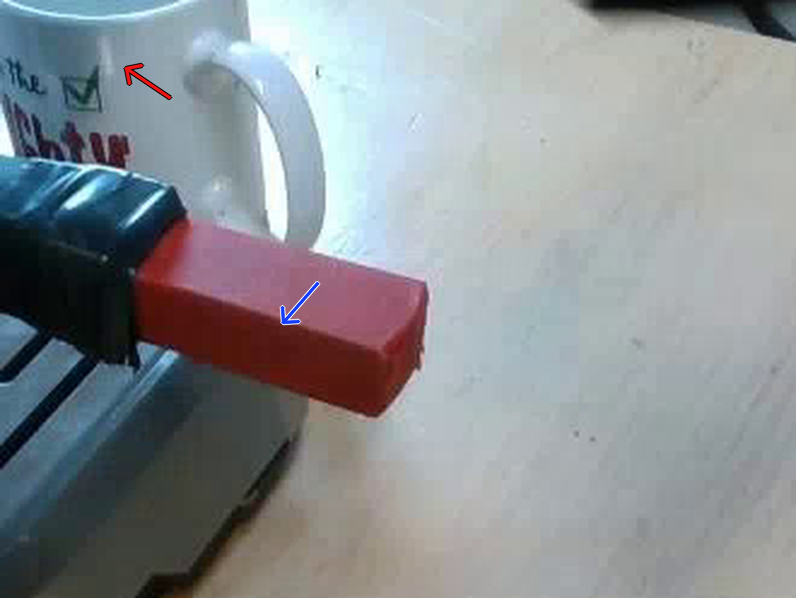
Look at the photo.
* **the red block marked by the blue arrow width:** 2.4 cm
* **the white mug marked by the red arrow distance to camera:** 43.4 cm
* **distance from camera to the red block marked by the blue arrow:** 23.8 cm
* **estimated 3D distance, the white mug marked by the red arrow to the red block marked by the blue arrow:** 22.9 cm
